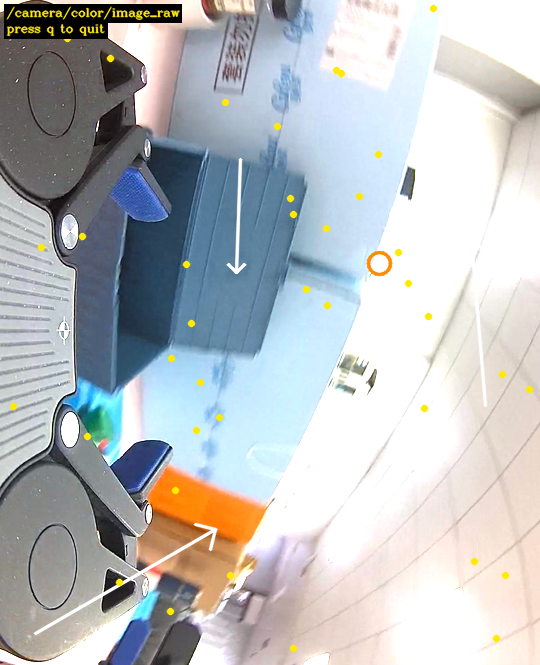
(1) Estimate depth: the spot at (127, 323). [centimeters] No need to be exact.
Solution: 35 centimetres.
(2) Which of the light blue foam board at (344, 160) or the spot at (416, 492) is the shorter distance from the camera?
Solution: The light blue foam board at (344, 160).
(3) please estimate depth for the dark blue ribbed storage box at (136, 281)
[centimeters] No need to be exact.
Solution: 33 centimetres.
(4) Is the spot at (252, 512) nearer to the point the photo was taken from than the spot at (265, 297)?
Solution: No.
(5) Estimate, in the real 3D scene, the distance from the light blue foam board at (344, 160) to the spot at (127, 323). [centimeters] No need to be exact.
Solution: 29 centimetres.
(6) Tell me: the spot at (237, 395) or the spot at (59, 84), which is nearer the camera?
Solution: The spot at (59, 84).
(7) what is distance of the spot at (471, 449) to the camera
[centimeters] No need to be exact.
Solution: 237 centimetres.
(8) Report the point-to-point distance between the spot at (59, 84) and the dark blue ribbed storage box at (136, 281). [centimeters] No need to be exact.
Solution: 30 centimetres.
